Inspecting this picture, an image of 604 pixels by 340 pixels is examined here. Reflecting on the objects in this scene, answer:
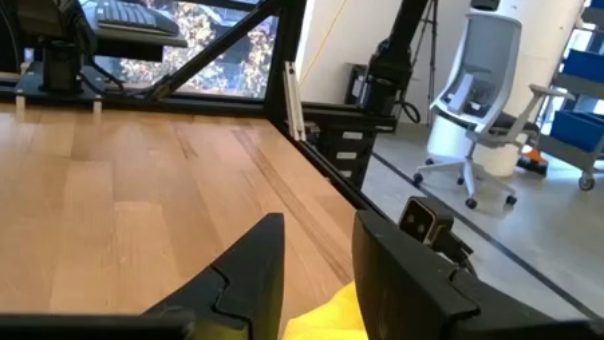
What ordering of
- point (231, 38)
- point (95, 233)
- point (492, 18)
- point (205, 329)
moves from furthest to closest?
point (492, 18)
point (231, 38)
point (95, 233)
point (205, 329)

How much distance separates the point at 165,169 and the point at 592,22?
129.56 inches

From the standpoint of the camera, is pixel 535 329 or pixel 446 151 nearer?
pixel 535 329

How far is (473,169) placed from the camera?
2668mm

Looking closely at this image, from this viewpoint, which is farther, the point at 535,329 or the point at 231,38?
the point at 231,38

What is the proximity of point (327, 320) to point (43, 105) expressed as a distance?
57.7cm

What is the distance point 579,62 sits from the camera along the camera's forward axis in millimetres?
2937

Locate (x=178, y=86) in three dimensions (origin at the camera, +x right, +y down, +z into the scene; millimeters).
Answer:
(-220, -149, 758)

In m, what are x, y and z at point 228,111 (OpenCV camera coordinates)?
(-0.137, -0.108, 0.792)

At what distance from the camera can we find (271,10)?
732mm

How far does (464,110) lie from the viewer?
2.450m

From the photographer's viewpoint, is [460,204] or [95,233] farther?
[460,204]

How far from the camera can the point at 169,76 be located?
2.468 feet

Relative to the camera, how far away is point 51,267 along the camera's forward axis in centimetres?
34.1

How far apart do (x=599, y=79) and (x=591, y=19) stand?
409 millimetres

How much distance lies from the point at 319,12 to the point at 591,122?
1.996 meters

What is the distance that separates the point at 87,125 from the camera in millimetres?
628

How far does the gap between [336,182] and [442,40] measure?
3.254 metres

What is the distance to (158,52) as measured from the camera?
1087 mm

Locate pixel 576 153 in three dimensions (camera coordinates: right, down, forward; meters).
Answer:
(1.890, -0.118, 3.062)

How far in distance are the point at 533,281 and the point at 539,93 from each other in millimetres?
1036

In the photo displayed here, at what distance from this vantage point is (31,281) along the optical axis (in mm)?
323

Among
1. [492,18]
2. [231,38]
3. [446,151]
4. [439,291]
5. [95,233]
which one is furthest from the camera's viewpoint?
[446,151]
